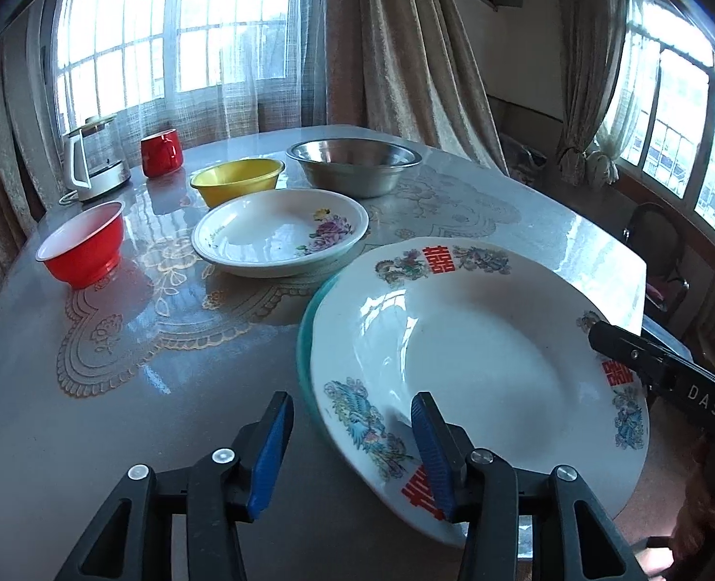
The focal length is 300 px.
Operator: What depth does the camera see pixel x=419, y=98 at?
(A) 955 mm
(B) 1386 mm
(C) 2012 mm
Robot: (A)
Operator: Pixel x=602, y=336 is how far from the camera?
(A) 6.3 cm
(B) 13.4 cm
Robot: (B)
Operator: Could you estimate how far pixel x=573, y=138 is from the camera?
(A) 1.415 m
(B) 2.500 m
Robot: (A)
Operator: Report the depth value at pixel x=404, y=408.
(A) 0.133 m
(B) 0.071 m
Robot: (A)
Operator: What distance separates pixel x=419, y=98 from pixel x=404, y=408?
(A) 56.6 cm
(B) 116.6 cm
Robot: (B)
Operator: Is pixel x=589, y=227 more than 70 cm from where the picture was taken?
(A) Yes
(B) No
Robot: (B)
